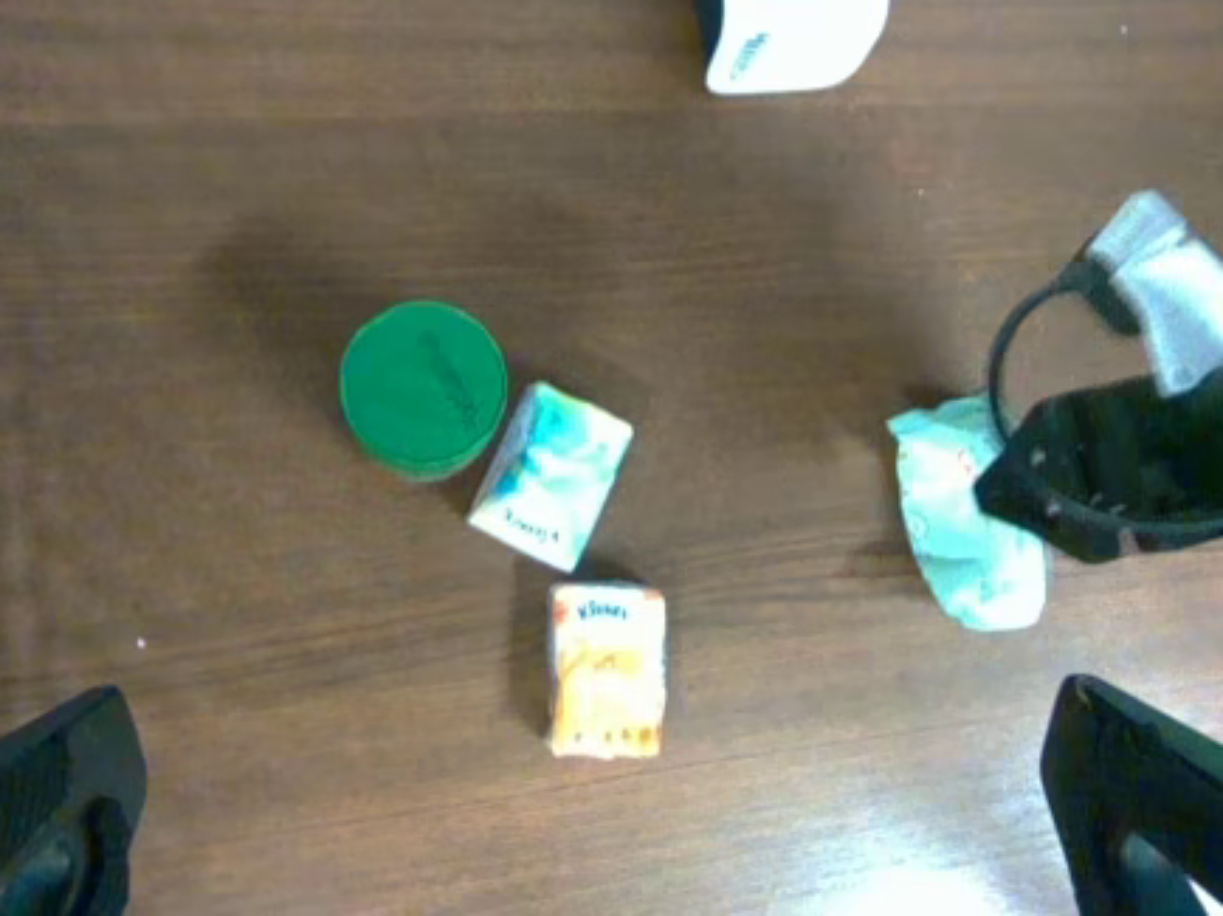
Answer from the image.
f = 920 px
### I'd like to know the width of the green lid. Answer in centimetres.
6

